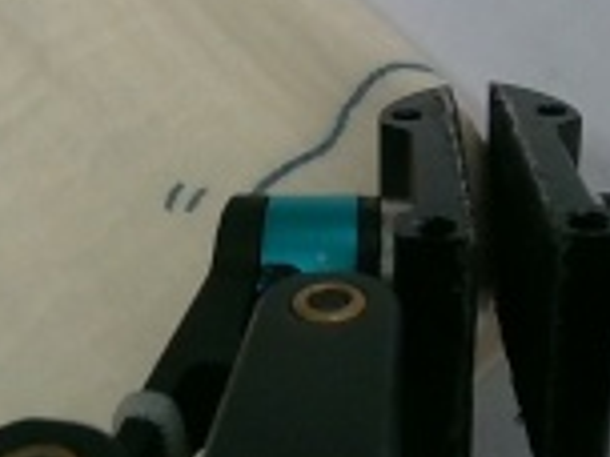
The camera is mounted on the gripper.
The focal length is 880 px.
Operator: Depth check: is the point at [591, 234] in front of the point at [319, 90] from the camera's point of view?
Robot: yes
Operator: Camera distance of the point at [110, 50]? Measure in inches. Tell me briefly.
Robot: Estimated at 5.4 in.
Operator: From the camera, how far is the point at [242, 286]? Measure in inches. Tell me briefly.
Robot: Looks like 3.2 in.
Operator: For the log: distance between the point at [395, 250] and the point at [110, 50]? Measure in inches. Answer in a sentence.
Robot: They're about 3.1 in apart.
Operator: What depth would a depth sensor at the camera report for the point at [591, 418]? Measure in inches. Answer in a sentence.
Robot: It's roughly 3.1 in from the lens.
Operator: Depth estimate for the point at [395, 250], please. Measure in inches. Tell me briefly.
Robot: About 3.0 in.
